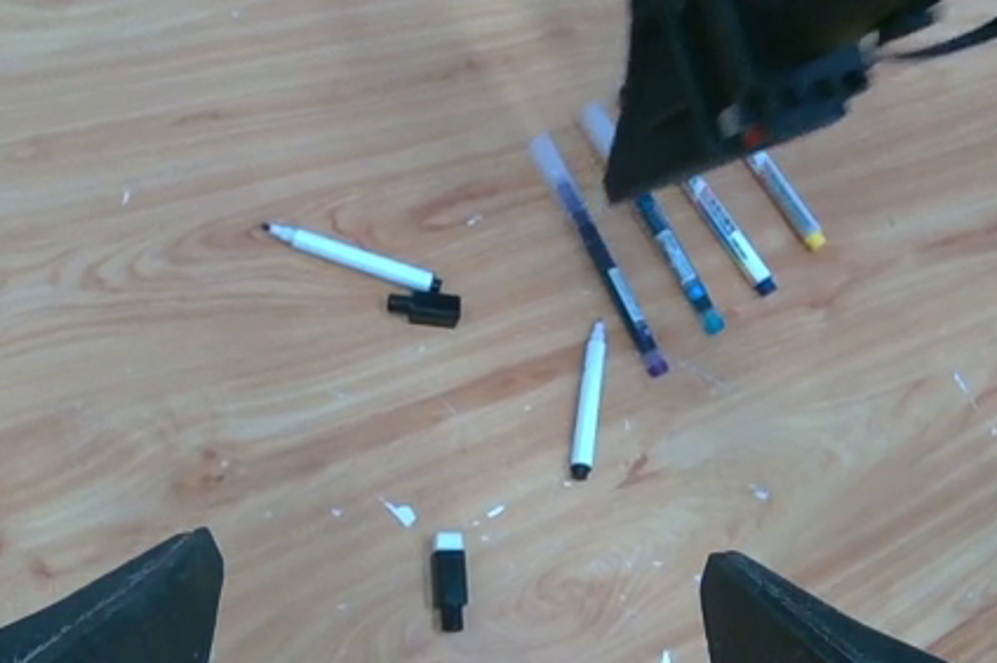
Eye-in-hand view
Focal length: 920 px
**Question:** Looking from the camera, where would a wedge on the white pen near (335,250) stop it from drifting sideways into the white-barrelled pen near (584,436), right or left?
**Answer:** Right

**Question:** To drag a selection box from the center of the white-barrelled pen near (584,436) to the center of the white pen near (335,250) in top-origin pixel coordinates, would the y displacement be negative or positive?
**Answer:** Negative

**Question:** In the picture, is moving to the white pen near (335,250) from the centre a move away from or towards the left edge?
**Answer:** Towards

